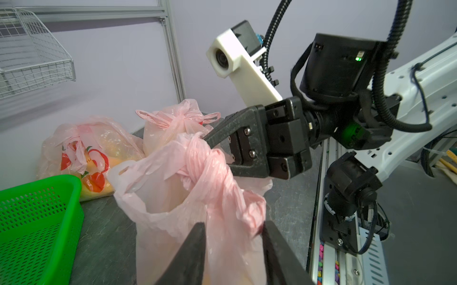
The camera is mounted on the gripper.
the plastic bag seen at x=181, y=118 lateral side: left
the plastic bag seen at x=181, y=118 depth value (cm): 46.1
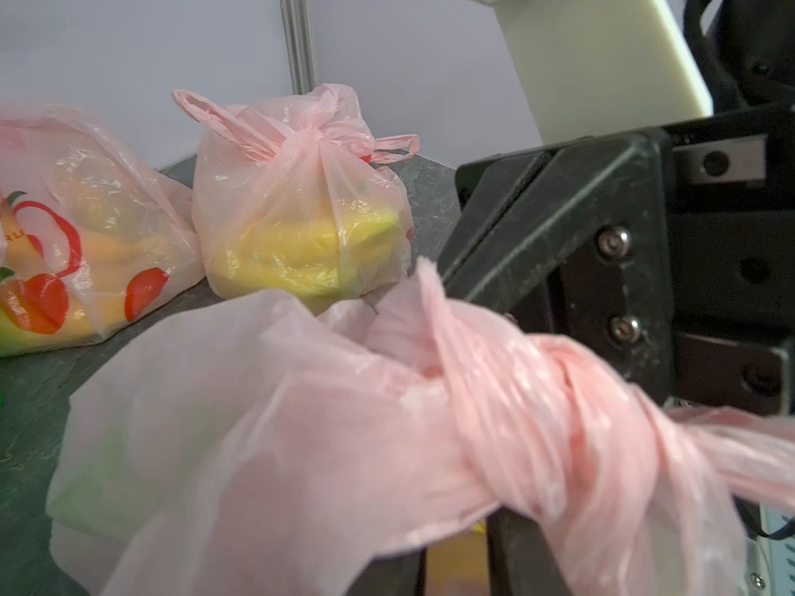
the plastic bag seen at x=303, y=217 lateral side: left
the plastic bag seen at x=303, y=217 depth value (cm): 36.8
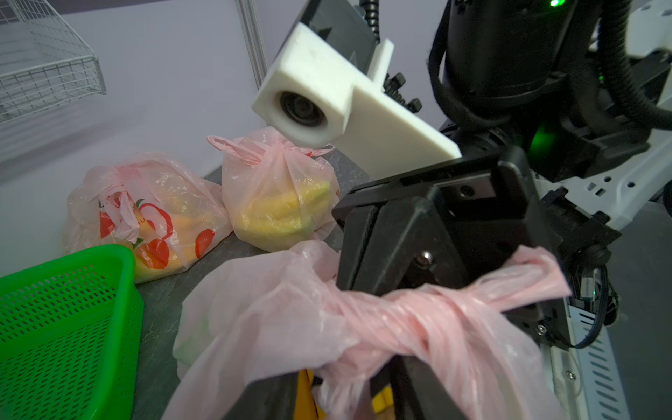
the plastic bag seen at x=281, y=191 lateral side: left
the plastic bag seen at x=281, y=191 depth value (cm): 40.4
